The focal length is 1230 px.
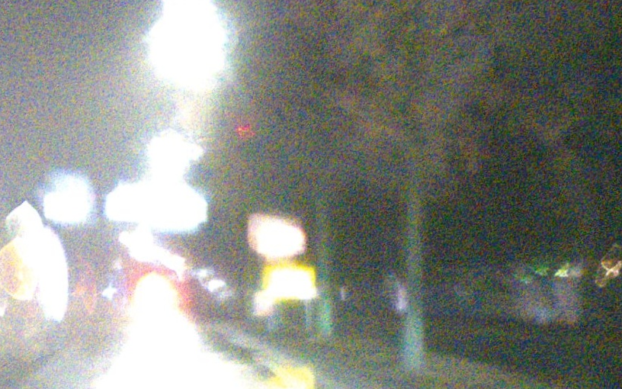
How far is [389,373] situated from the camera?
19.3 m

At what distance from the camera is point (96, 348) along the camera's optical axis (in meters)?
72.5

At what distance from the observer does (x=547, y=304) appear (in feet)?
181

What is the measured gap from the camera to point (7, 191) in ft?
236

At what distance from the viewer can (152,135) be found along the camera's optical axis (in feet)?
241

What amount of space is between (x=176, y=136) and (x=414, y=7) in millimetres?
57310

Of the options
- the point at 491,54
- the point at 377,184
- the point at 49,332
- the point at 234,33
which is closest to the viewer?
the point at 491,54

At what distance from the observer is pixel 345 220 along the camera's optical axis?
33.9 meters

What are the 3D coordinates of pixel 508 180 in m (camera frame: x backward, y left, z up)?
(-40.67, -6.40, 0.42)

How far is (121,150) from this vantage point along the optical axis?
73.1m

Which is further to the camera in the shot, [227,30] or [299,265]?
[299,265]

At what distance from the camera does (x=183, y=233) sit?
7360 cm

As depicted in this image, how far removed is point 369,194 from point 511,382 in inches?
918

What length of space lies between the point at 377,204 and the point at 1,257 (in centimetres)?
4328

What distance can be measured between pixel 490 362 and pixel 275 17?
35.3 ft

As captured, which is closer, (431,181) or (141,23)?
(431,181)

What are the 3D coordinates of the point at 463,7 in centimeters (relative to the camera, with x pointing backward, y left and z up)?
(-1736, -209, 245)

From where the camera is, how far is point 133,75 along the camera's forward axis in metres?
73.0

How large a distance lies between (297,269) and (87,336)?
41287 mm

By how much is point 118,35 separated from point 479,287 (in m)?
26.4

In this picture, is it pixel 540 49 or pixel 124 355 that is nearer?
pixel 540 49

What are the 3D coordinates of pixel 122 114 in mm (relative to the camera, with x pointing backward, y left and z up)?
(-73060, 11249, 4542)

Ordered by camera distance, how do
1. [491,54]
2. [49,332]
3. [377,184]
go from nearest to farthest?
[491,54] → [377,184] → [49,332]
